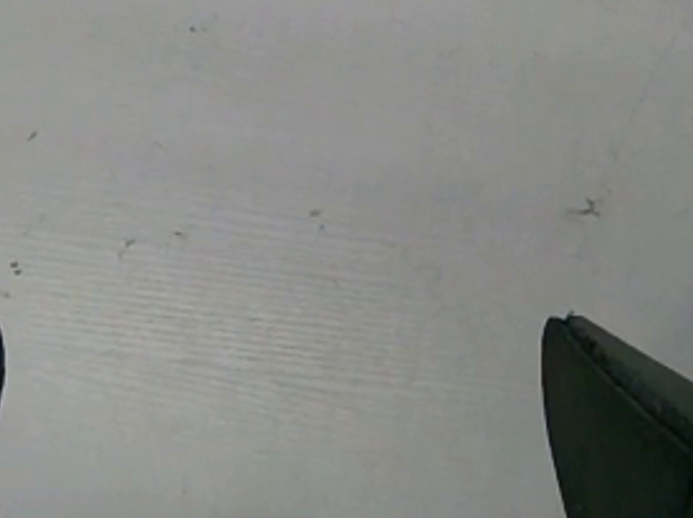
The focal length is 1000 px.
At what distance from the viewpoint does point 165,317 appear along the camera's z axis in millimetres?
367

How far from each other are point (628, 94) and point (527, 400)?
13.0cm

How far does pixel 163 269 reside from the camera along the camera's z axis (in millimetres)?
371

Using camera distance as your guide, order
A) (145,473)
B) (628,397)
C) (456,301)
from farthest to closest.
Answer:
(456,301) → (145,473) → (628,397)

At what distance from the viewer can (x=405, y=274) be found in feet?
1.246

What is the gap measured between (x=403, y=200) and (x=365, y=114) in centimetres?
3.7

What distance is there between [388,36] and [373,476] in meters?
0.171

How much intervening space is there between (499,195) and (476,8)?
0.078m

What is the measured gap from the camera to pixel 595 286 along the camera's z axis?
387 millimetres

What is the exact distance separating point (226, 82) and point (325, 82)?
0.127 feet

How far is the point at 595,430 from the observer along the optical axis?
0.126m

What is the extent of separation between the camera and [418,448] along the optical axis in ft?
1.210

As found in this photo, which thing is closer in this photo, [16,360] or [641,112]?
[16,360]

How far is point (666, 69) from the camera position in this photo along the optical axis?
1.334ft

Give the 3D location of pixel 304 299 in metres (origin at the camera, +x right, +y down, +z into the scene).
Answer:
(-0.016, 0.015, 0.374)

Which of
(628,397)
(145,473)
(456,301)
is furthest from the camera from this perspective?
(456,301)

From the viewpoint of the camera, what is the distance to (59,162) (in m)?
0.373

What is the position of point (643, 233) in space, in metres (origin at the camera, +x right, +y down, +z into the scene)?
(0.116, -0.010, 0.393)

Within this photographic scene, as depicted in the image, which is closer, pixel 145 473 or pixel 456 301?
pixel 145 473

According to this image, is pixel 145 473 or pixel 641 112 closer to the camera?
pixel 145 473

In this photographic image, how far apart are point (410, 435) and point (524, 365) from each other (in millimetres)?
51

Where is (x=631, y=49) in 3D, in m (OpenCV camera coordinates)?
(0.116, -0.086, 0.406)

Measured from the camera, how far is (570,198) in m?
0.392
